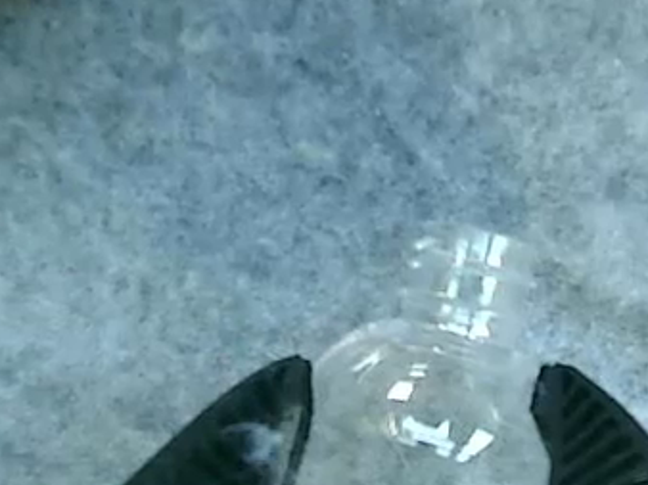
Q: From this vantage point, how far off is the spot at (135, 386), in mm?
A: 147 mm from the camera.
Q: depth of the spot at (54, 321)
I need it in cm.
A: It's about 14.4 cm away.
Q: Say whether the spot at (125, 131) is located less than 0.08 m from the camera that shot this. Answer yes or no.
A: No.
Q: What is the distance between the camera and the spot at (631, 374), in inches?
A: 5.5 in or so.
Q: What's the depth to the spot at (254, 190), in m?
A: About 0.134 m.
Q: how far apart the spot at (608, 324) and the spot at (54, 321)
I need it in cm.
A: Around 8.8 cm.
